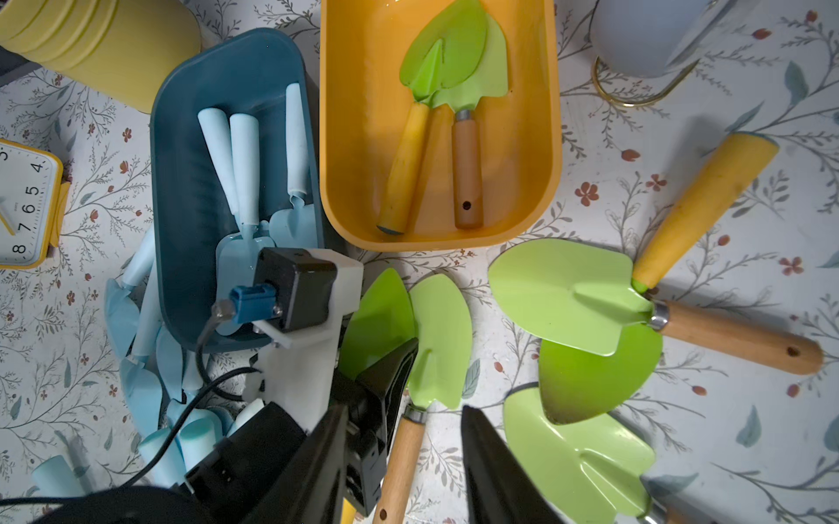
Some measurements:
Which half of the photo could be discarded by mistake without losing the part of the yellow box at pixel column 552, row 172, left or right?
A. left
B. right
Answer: A.
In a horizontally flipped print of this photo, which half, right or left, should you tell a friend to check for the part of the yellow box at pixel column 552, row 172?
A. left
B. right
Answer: A.
